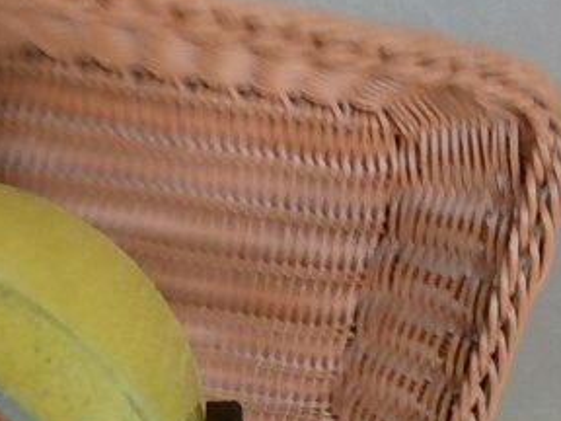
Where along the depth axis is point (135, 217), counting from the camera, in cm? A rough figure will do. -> 30 centimeters
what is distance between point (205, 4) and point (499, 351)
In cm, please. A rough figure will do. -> 16 centimeters
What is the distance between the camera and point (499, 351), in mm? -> 277 millimeters
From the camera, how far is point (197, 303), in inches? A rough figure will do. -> 12 inches
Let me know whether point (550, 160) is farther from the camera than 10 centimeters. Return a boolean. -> true
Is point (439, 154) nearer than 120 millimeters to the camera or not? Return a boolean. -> false
